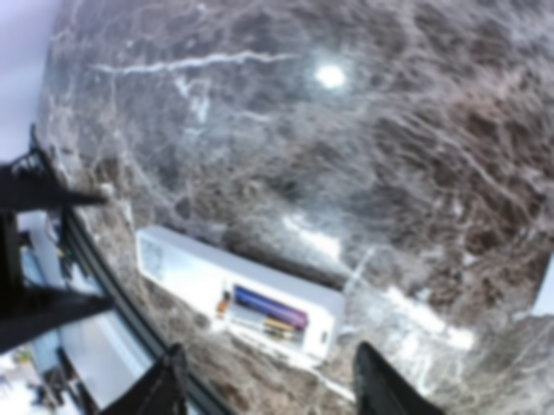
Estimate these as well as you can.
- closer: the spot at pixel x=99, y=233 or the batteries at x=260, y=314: the batteries at x=260, y=314
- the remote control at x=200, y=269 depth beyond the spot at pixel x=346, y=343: 2 cm
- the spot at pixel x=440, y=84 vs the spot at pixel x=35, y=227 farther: the spot at pixel x=35, y=227
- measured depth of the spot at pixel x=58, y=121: 35 cm
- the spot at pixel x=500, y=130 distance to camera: 9 cm
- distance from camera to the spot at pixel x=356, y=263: 13 cm
